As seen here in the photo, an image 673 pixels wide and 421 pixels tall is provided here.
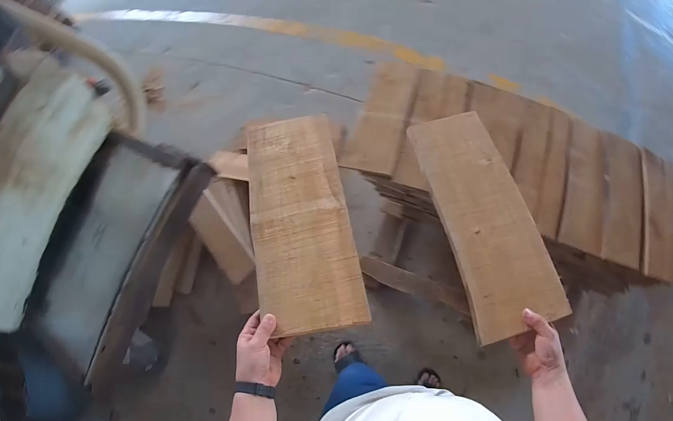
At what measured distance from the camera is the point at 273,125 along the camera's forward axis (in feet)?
2.83

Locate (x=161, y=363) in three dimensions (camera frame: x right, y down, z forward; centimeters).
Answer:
(-84.7, 70.7, 146.8)

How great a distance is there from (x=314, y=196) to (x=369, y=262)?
76.9cm

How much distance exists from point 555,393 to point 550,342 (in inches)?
3.53

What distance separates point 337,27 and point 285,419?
2228 mm

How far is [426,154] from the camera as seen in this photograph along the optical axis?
0.77 meters

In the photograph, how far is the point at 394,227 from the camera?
59.05 inches

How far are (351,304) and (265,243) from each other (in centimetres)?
19.6

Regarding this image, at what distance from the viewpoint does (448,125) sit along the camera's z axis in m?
0.80

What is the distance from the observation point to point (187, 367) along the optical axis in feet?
4.68

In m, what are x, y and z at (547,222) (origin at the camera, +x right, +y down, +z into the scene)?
(0.682, 0.023, 1.026)

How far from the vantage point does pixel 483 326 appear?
563 mm

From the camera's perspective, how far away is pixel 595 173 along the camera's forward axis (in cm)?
106.0

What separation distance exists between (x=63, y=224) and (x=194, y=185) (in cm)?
48.7

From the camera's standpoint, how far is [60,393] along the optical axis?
3.766ft

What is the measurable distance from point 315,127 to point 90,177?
27.09 inches

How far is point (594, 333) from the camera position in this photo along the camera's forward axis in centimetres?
132.4

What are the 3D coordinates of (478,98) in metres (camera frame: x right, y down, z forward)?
(0.525, -0.429, 1.235)
